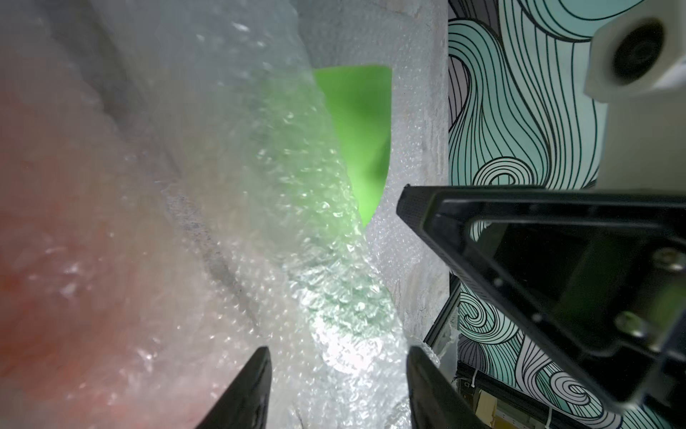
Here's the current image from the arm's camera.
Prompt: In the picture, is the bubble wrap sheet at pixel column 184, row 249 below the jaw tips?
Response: no

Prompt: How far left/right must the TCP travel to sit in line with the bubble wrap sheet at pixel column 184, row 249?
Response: 9.1 cm left

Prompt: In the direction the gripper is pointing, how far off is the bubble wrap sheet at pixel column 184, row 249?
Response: 5.6 cm

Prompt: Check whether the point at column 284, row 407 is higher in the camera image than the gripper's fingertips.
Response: no

